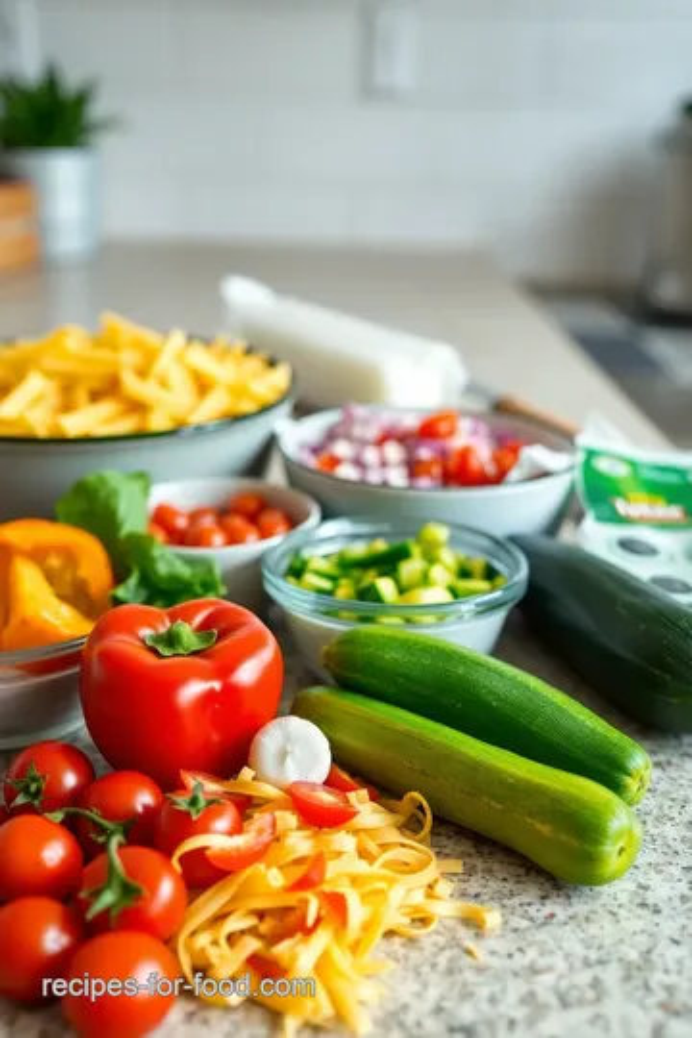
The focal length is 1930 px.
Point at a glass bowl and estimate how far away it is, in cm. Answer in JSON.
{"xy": [421, 619], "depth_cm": 93.4}
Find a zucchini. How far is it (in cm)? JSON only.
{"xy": [481, 785], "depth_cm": 83.4}
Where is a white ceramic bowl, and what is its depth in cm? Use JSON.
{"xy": [435, 504], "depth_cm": 104.4}
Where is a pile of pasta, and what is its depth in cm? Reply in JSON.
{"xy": [323, 912], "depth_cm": 77.6}
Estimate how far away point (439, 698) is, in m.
0.880
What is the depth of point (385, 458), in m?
1.101
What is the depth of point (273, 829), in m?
0.803
